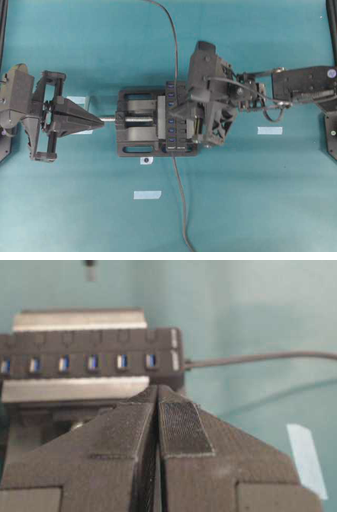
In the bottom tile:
> Is the gap between the camera and the fixed hub at (x=71, y=364) smaller than 80 centimetres? Reply YES or NO.
YES
> From this vantage point, how far off is point (x=34, y=294)? Round it.
47 centimetres
> Can you tell me which is farther away, point (x=191, y=381) or point (x=1, y=276)?
point (x=1, y=276)
> From the camera, how far is point (x=296, y=341)? Round it.
44 centimetres
